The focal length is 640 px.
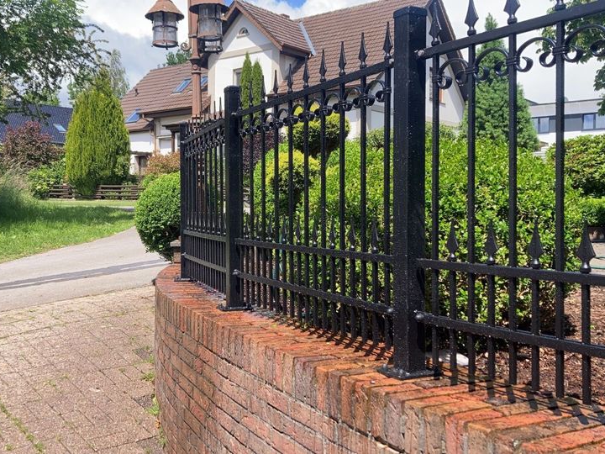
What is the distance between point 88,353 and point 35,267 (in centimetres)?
660

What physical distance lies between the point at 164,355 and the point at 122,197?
3051 cm

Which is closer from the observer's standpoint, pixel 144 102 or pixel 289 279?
pixel 289 279

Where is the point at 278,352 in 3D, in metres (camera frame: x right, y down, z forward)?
(-0.11, 0.56, 2.83)

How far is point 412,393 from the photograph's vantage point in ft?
7.36

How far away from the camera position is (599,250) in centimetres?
895

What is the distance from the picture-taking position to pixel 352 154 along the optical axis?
5205mm

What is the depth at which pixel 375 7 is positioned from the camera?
27.1 metres

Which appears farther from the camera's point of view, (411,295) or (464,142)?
(464,142)

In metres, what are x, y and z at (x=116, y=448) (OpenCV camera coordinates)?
(-1.34, 1.60, 4.56)

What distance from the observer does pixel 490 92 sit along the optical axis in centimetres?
2802

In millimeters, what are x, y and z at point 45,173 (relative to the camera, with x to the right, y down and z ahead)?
(-14883, -3094, 36550)

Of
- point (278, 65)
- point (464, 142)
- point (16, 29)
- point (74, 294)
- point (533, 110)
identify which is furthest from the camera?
point (533, 110)

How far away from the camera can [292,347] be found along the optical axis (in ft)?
9.48

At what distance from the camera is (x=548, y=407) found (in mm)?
2065

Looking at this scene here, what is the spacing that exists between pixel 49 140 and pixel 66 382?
1472 inches

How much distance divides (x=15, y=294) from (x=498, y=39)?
856cm

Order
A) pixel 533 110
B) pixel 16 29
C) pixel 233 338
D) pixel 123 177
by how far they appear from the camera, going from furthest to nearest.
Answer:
1. pixel 533 110
2. pixel 123 177
3. pixel 16 29
4. pixel 233 338

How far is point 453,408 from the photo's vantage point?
2064 millimetres

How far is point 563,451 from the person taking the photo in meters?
1.72

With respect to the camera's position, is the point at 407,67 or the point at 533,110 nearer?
the point at 407,67

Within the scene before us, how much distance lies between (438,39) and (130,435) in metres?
3.74

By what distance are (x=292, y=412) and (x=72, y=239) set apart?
1480cm
